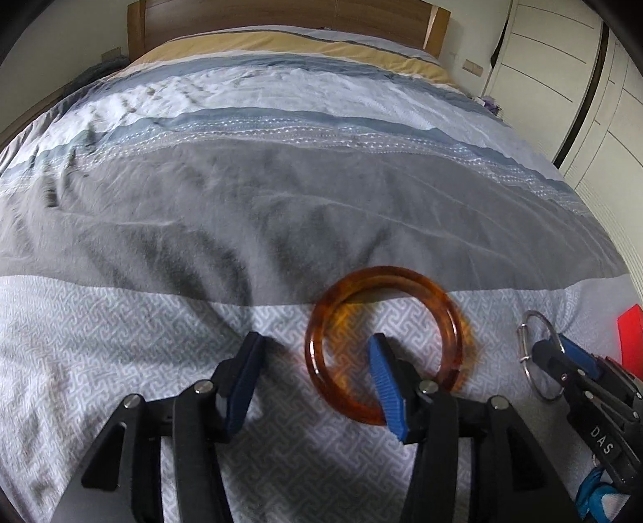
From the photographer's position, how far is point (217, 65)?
0.483 meters

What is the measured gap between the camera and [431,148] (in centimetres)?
24.8

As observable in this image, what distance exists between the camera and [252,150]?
0.592ft

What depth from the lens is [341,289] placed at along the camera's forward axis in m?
0.111

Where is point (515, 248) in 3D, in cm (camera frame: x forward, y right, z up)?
(15.7, 15.3, 1.2)

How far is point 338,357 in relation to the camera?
0.321ft

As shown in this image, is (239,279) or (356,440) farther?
(239,279)

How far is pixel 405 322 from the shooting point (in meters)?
0.112

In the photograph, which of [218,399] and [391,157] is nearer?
[218,399]

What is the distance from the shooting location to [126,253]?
0.343 feet

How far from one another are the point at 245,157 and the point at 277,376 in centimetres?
15.3

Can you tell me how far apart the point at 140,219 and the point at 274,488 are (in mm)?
151

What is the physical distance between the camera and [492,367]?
0.328 ft

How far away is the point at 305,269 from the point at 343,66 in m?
0.737

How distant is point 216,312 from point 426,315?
9.7cm

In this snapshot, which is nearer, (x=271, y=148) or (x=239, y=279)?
(x=239, y=279)

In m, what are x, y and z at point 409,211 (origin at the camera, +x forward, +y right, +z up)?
(0.159, 0.058, 0.033)

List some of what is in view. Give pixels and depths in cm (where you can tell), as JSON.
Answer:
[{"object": "silver bangle", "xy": [536, 353]}, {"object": "amber bangle", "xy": [382, 345]}, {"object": "bed", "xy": [280, 180], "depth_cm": 15.8}]
